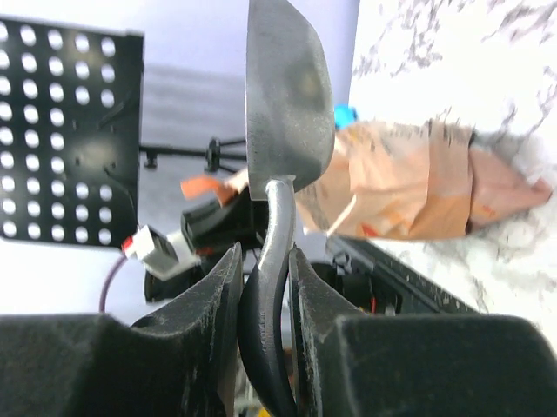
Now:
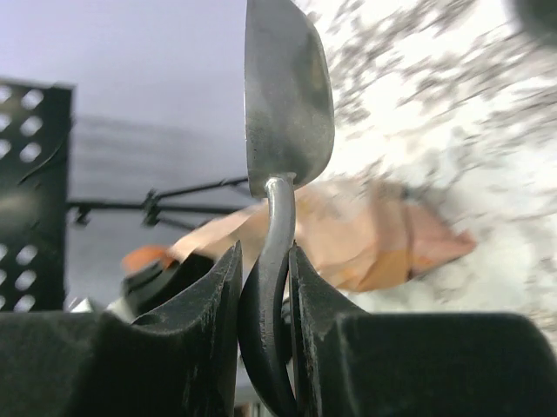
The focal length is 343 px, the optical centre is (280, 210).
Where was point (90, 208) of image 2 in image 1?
[157, 153]
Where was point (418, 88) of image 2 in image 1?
[503, 20]
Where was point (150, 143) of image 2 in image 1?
[214, 92]
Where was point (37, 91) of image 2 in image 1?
[109, 39]
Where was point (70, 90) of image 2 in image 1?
[141, 38]
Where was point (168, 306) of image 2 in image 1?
on the gripper
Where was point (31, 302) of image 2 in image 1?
[108, 236]
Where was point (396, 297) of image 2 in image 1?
[453, 252]
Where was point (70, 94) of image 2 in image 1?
[142, 41]
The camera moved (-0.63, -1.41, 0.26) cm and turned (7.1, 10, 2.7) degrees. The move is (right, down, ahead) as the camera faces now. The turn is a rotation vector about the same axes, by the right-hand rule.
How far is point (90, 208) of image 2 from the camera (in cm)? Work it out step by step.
Match in image 1: (157, 153)
Lens distortion: small
Corrected for the turn = (157, 153) rotated by (-7.1, -10, -2.7) degrees = (84, 201)
Parallax in y = 201 - 208 = -7 px, too small to triangulate
Estimated depth ≈ 61.0 cm
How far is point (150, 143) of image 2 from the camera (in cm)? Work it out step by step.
Match in image 1: (214, 92)
Lens distortion: small
Corrected for the turn = (214, 92) rotated by (-7.1, -10, -2.7) degrees = (148, 138)
Parallax in y = 138 - 143 = -5 px, too small to triangulate
Estimated depth ≈ 76.0 cm
